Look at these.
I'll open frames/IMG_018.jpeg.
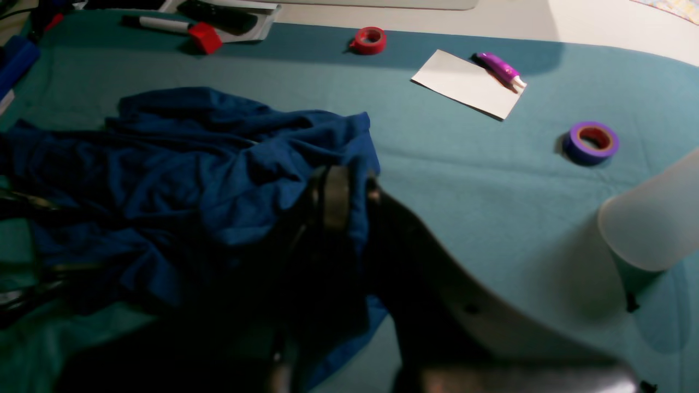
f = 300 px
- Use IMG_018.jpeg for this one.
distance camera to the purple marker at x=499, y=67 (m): 0.40
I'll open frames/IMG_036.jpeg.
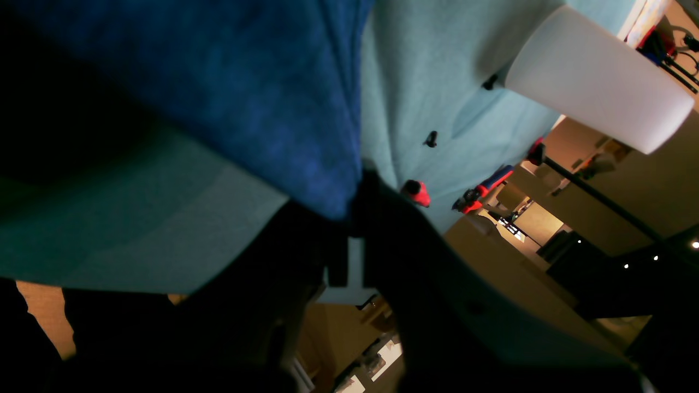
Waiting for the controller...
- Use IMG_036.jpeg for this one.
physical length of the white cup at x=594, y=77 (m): 0.14
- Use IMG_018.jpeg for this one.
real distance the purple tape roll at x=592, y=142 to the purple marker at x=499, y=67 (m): 0.15
